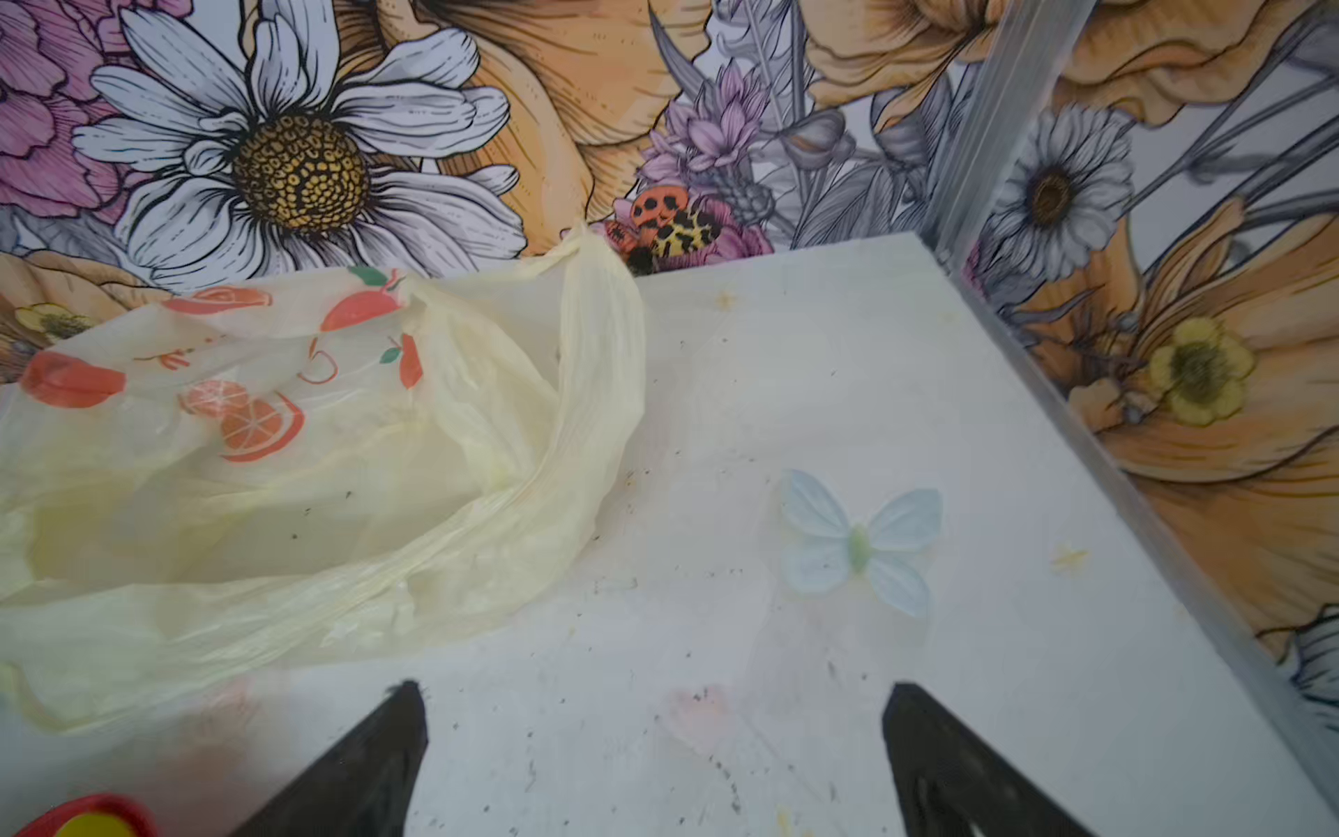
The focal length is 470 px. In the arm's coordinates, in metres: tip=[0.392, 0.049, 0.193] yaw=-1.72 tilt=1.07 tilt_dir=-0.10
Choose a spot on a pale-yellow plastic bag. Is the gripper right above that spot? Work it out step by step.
Pale-yellow plastic bag: pixel (253, 471)
Where the gripper would land: (685, 757)
Error right in the image ≈ -0.341 m
Error up in the image ≈ 0.189 m
Image right, in the arm's axes = (cos(yaw), sin(yaw)) = (cos(-1.72), sin(-1.72)) = (-0.149, -0.989)
Image up, in the arm's axes = (-sin(yaw), cos(yaw)) = (0.989, -0.149)
Move = error right × image right + error up × image up = -0.341 × (-0.149, -0.989) + 0.189 × (0.989, -0.149) = (0.238, 0.309) m
Goal = tip + move = (0.392, 0.049) + (0.238, 0.309) = (0.630, 0.358) m
Length of the move = √(0.238² + 0.309²) = 0.390 m
Lined up (within 0.02 m)? 0.390 ≥ 0.02, so no
